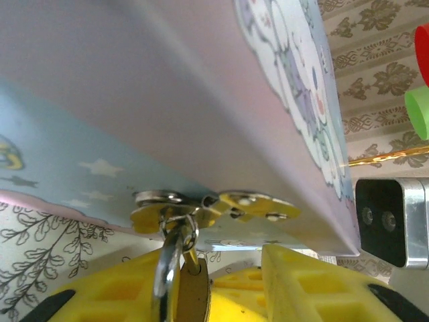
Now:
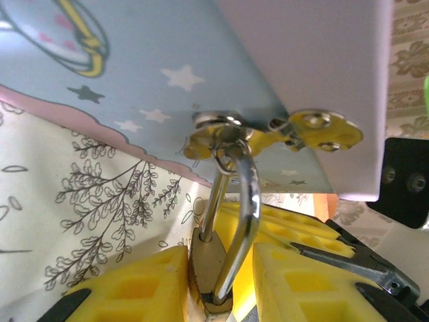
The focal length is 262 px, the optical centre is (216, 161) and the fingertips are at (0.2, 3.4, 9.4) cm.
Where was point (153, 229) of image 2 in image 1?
[117, 242]
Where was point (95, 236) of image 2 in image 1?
[43, 248]
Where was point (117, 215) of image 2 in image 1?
[71, 227]
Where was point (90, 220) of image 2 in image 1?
[37, 231]
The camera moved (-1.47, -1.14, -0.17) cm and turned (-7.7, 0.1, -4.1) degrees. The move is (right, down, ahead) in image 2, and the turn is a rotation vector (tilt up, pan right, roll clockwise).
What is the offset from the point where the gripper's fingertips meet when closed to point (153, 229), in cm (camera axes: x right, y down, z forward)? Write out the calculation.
In image 1: (117, 242)
Lens distortion: small
Corrected for the turn = (117, 242) rotated by (7.7, -0.1, 4.1) degrees = (115, 198)
Parallax in x = 115 − 153 = -38 px
Pixels from centre = 115 − 216 = -101 px
Depth = (focal length × move right − pixels from centre × move ahead) / parallax = (262 × (-1.47) − (-101) × (-0.17)) / (-38) = (-385.14 − 17.17) / (-38) = -402.31 / (-38) = 10.6 cm
Right of the camera = (x − centre x) × depth / focal length = (153 − 216) × 10.6 / 262 = -2.5 cm
Down from the camera = (y − centre y) × depth / focal length = (229 − 161) × 10.6 / 262 = 2.8 cm
From the fingertips = (right, down, depth) − fingertips = (-2.5, 2.8, 10.6) − (0.2, 3.4, 9.4) = (-2.7, -0.6, 1.2) cm
Is that point where the fingertips would close? maybe
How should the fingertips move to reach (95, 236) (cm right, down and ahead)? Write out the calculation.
In image 1: (43, 248)
Lens distortion: small
Corrected for the turn = (43, 248) rotated by (7.7, -0.1, 4.1) degrees = (43, 198)
Parallax in x = 43 − 95 = -52 px
Pixels from centre = 43 − 216 = -173 px
Depth = (focal length × move right − pixels from centre × move ahead) / parallax = (262 × (-1.47) − (-173) × (-0.17)) / (-52) = (-385.14 − 29.41) / (-52) = -414.55 / (-52) = 8.0 cm
Right of the camera = (x − centre x) × depth / focal length = (95 − 216) × 8.0 / 262 = -3.7 cm
Down from the camera = (y − centre y) × depth / focal length = (236 − 161) × 8.0 / 262 = 2.3 cm
From the fingertips = (right, down, depth) − fingertips = (-3.7, 2.3, 8.0) − (0.2, 3.4, 9.4) = (-3.9, -1.1, -1.4) cm
Is that point where the fingertips would close? maybe
